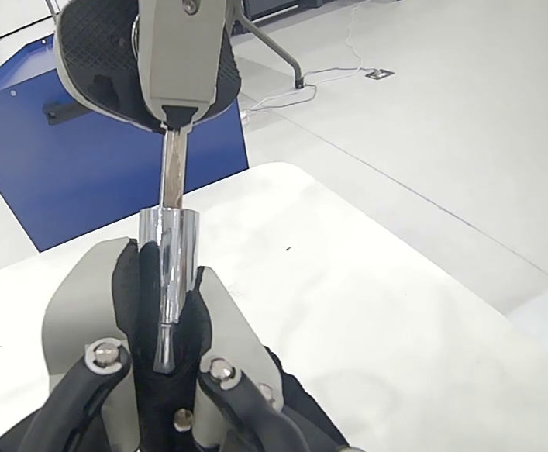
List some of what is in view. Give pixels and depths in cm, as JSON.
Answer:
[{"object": "lock", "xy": [167, 274], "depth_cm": 10.3}, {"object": "key", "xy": [174, 168], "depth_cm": 11.6}]

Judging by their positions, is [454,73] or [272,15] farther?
[272,15]

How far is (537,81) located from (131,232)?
2378 mm

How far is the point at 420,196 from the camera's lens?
62.87 inches

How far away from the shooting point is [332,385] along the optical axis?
304mm

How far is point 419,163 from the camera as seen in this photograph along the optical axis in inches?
69.92

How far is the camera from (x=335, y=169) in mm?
1837

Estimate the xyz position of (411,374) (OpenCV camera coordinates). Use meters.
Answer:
(0.106, 0.115, 0.309)

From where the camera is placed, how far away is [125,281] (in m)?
0.10

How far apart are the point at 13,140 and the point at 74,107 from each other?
11.3cm

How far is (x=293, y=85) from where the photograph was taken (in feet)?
9.08

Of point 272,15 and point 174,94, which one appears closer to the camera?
point 174,94

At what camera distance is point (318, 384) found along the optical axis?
1.002 feet

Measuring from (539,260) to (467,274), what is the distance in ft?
0.68

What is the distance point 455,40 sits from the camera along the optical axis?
9.519 ft

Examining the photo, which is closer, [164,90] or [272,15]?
[164,90]

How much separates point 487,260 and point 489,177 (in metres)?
0.47

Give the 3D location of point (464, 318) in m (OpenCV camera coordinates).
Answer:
(0.157, 0.078, 0.350)
